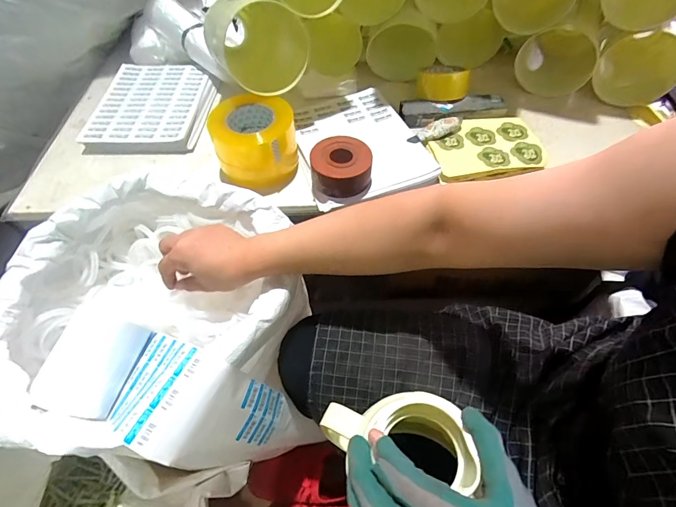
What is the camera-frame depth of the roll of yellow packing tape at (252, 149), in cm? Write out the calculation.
Edge pixels: (252, 93), (252, 189)
True span across the view ~ 16.4 cm
Span in the image = 189 - 93 = 96 px
Focal length ~ 360 px
Distance from the camera = focal length * true span / span in the image = 360 * 16.4 / 96 = 61.5 cm
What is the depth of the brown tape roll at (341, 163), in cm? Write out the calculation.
Edge pixels: (309, 162), (372, 162)
True span across the view ~ 10.2 cm
Span in the image = 372 - 309 = 63 px
Distance from the camera = focal length * true span / span in the image = 360 * 10.2 / 63 = 58.3 cm
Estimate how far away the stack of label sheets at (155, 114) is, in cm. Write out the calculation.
Edge pixels: (76, 140), (216, 89)
True span across the view ~ 31.2 cm
Span in the image = sqrt((216 - 76)**2 + (140 - 89)**2) = 149 px
Distance from the camera = focal length * true span / span in the image = 360 * 31.2 / 149 = 75.4 cm
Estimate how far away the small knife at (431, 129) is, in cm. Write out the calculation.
Edge pixels: (407, 139), (461, 121)
True span across the view ~ 10.4 cm
Span in the image = sqrt((461 - 407)**2 + (139 - 121)**2) = 57 px
Distance from the camera = focal length * true span / span in the image = 360 * 10.4 / 57 = 65.7 cm
